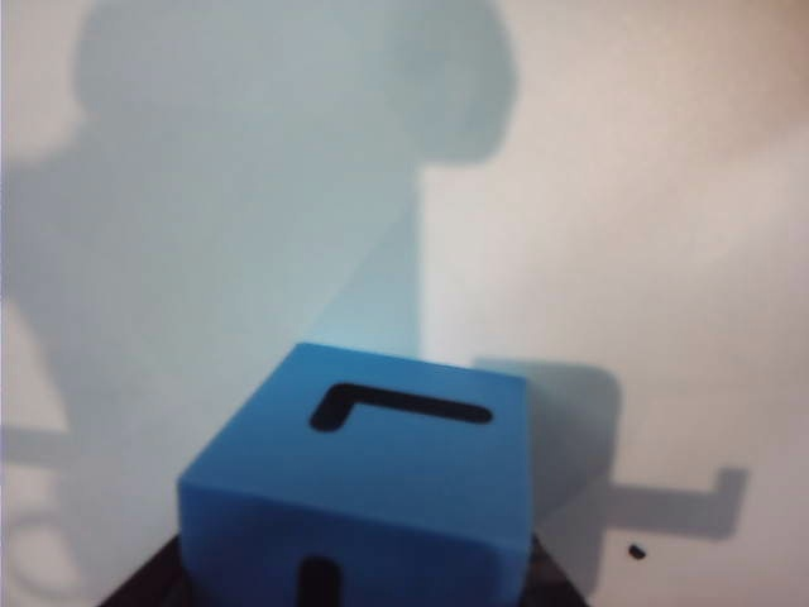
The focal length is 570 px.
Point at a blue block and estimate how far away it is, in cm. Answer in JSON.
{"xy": [349, 486], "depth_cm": 7.7}
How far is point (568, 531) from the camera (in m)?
0.13
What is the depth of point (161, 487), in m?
0.15
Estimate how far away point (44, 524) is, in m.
0.16
